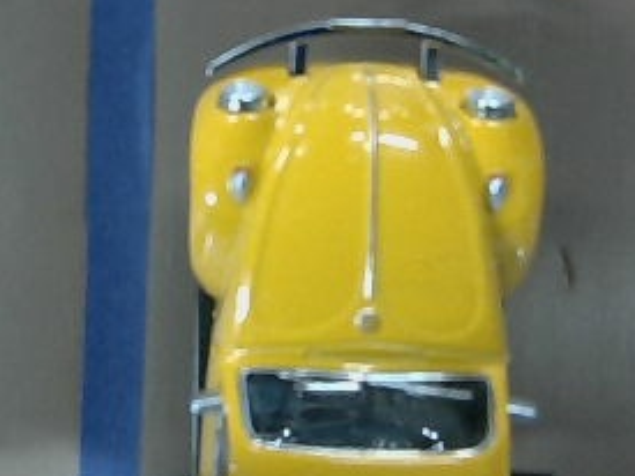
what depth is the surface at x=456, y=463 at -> approximately 129 mm
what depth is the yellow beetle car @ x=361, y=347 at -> approximately 132 mm
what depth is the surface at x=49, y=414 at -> approximately 179 mm
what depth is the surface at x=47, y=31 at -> approximately 169 mm
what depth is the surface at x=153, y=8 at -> approximately 170 mm
